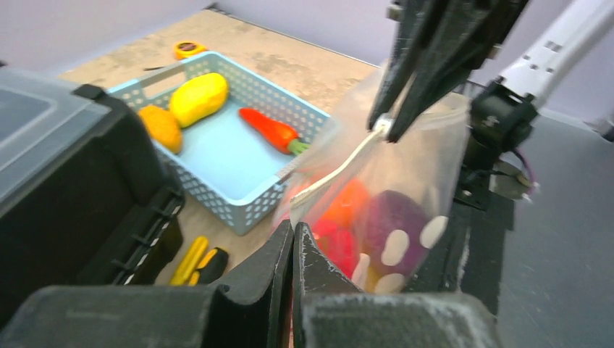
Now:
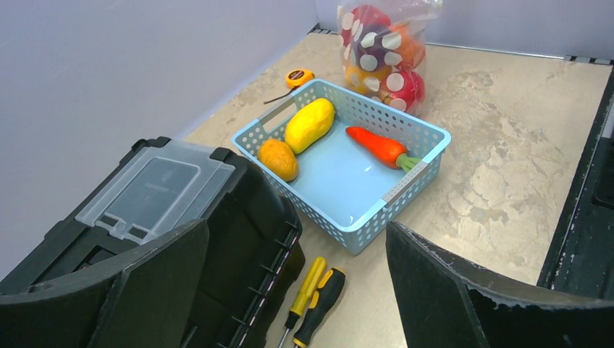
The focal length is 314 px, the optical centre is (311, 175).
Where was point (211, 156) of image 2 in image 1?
[74, 93]
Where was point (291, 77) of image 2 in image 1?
[180, 47]
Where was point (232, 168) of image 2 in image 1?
[105, 111]
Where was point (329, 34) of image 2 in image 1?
[227, 16]
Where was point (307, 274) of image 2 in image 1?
[186, 253]
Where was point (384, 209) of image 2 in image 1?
[276, 186]
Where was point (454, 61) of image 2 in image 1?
[344, 66]
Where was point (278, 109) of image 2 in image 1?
[164, 74]
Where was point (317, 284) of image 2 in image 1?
[197, 264]
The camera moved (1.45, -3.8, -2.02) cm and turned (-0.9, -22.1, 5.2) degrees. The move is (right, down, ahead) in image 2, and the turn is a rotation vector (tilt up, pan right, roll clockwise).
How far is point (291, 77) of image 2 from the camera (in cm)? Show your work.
Same point in image 1: (180, 47)
Lens distortion: small
Without the rotation = (180, 47) rotated by (0.9, 22.1, -5.2) degrees = (297, 58)
Parallax in y = 58 - 77 = -19 px
Pixels from centre = 58 - 175 = -117 px
Depth = (focal length × move down - pixels from centre × move ahead) / parallax = (314 × (-3.8) - (-117) × (-2.02)) / (-19) = (-1193.2 - 236.34) / (-19) = -1429.54 / (-19) = 75.2 cm
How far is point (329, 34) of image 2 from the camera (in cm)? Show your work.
Same point in image 1: (227, 16)
Lens distortion: small
Without the rotation = (227, 16) rotated by (0.9, 22.1, -5.2) degrees = (336, 18)
Parallax in y = 18 - 34 = -16 px
Pixels from centre = 18 - 175 = -157 px
Depth = (focal length × move down - pixels from centre × move ahead) / parallax = (314 × (-3.8) - (-157) × (-2.02)) / (-16) = (-1193.2 - 317.14) / (-16) = -1510.34 / (-16) = 94.4 cm
